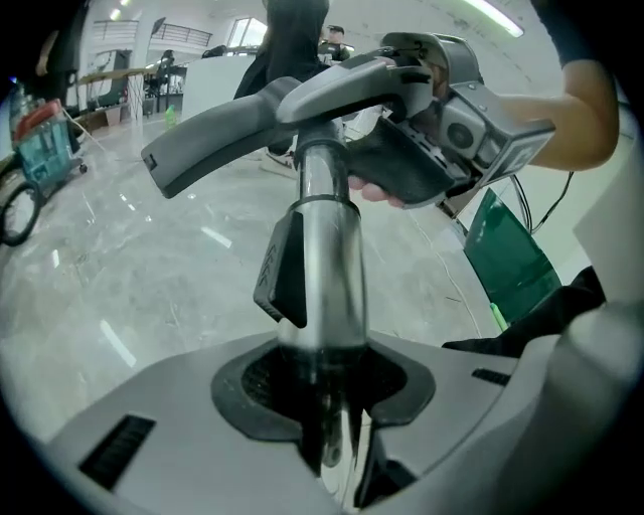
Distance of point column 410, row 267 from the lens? That's 0.573 m.
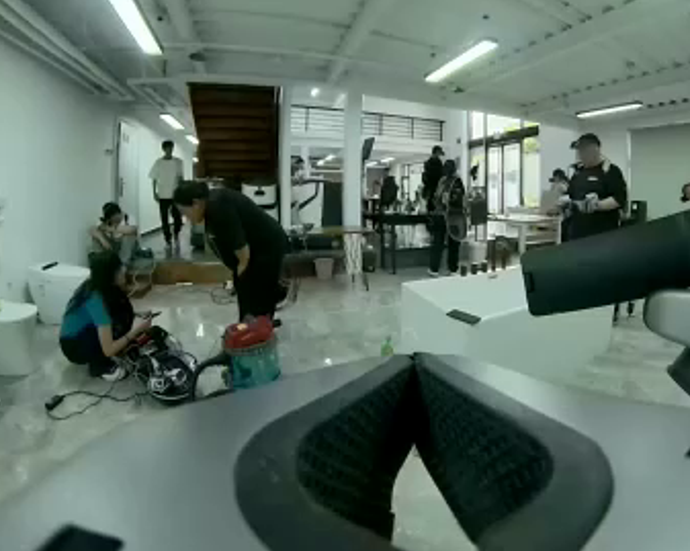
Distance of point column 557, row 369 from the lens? That's 1.685 m.
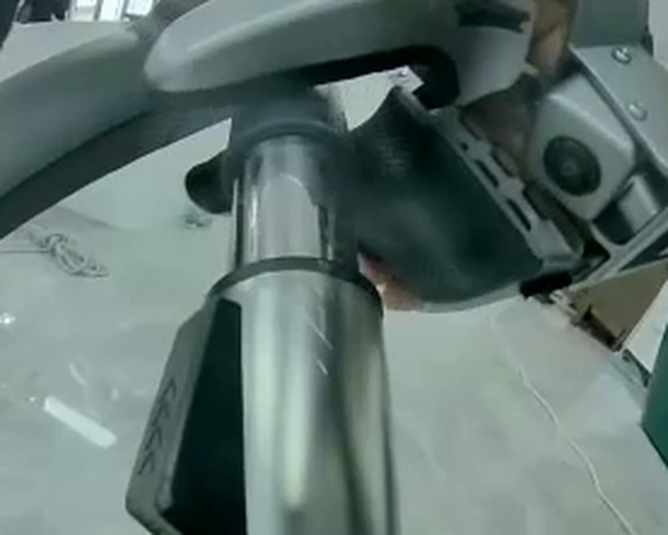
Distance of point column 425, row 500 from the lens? That's 0.452 m.
